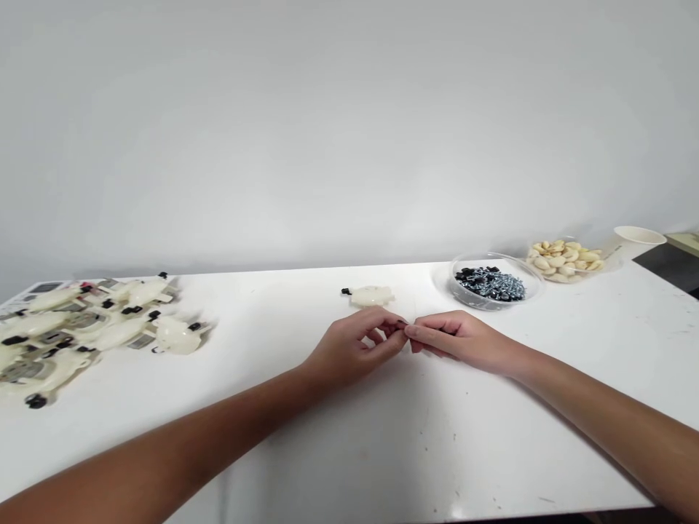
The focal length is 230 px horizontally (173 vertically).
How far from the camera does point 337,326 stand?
0.267 m

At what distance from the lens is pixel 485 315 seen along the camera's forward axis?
1.108ft

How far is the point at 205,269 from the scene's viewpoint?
54.5 cm

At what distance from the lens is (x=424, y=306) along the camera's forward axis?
0.371m

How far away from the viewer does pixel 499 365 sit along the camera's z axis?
0.227 metres

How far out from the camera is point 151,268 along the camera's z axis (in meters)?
0.570

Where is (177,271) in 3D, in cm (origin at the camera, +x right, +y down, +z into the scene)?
(-39.0, 2.7, 55.6)

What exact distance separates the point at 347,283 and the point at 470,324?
0.761 feet

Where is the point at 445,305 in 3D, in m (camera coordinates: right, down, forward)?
(0.159, 0.095, 0.368)

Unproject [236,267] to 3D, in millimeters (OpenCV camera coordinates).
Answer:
(-250, 15, 535)

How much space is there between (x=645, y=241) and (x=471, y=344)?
442mm

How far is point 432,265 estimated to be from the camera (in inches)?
17.66

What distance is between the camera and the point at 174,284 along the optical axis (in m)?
0.470

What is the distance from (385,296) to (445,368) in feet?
0.466

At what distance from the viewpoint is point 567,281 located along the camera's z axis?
0.371 m
